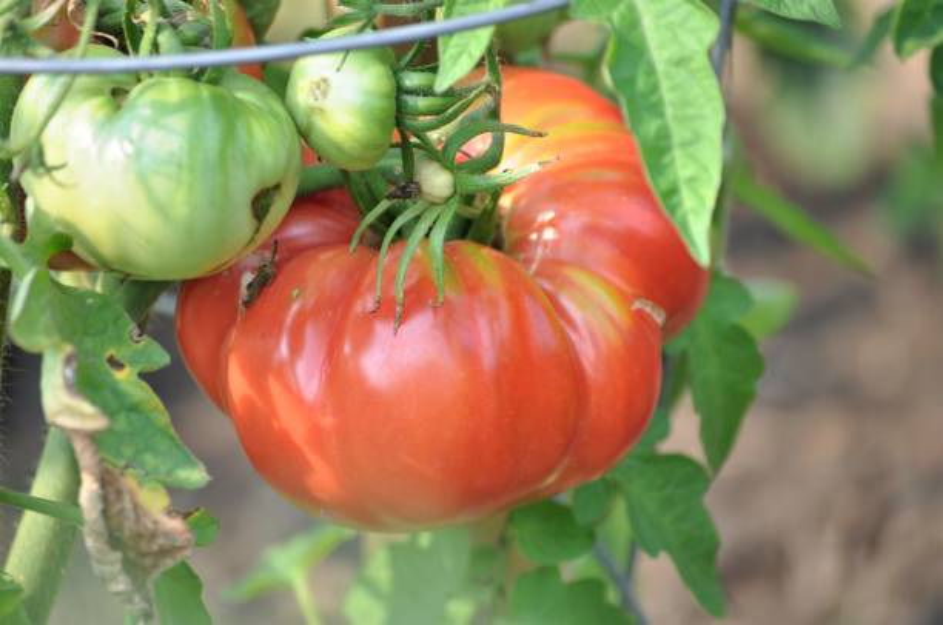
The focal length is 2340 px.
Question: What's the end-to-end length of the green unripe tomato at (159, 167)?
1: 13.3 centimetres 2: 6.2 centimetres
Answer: 2: 6.2 centimetres

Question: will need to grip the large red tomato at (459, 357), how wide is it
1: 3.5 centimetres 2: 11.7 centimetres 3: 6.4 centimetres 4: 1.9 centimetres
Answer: 2: 11.7 centimetres

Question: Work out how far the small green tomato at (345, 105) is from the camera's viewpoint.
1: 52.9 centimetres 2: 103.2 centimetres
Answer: 1: 52.9 centimetres

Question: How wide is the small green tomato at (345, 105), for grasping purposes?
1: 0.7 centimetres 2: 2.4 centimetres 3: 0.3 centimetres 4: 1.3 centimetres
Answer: 2: 2.4 centimetres

